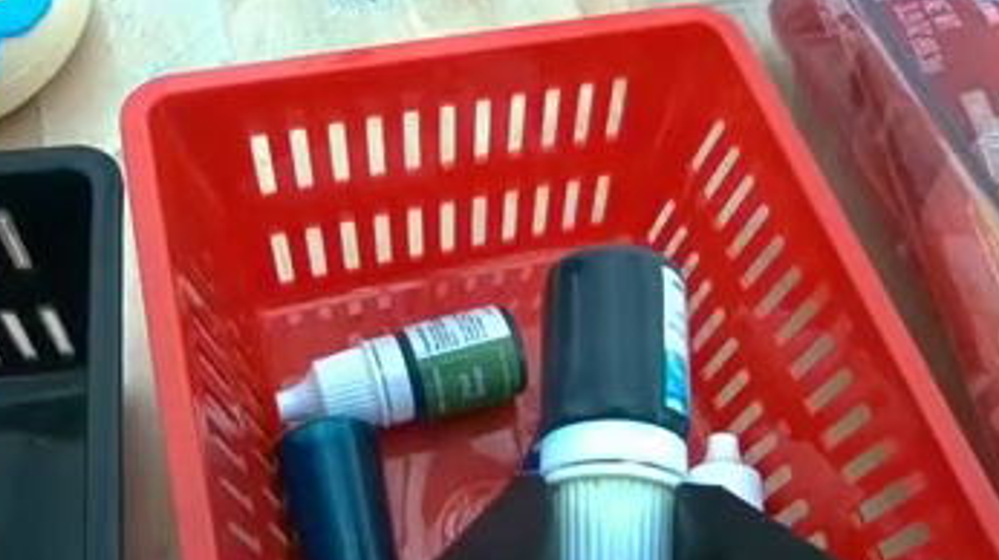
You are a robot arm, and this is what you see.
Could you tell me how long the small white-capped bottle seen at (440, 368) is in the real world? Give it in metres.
0.050
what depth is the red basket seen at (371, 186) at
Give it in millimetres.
185
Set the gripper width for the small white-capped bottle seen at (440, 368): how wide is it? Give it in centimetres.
1.7
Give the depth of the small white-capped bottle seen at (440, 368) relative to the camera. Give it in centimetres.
18.2
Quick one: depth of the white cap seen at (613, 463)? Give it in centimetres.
10.8
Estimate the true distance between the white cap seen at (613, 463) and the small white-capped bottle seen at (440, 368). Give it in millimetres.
78
